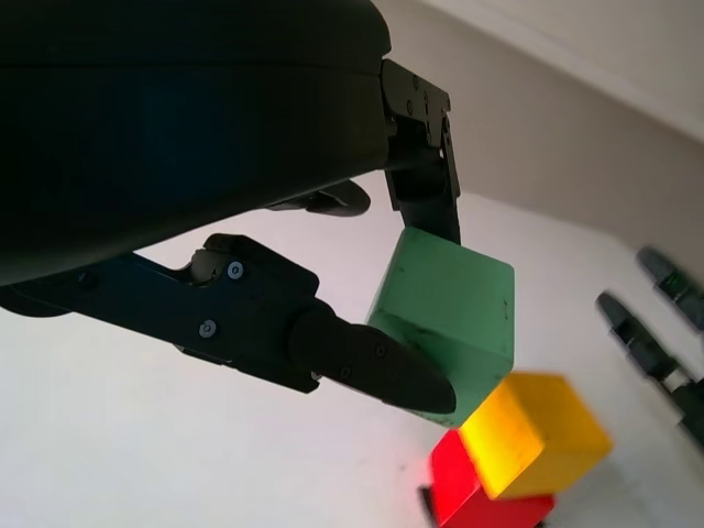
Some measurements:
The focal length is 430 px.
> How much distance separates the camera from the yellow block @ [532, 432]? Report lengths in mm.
192 millimetres
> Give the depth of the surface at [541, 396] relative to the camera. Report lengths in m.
0.211 metres
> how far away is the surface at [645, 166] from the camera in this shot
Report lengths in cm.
65.4 centimetres
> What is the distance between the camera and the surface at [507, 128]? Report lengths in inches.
22.8 inches
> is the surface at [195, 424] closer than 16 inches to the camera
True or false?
true
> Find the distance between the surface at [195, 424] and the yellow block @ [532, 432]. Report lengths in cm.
17.2 centimetres
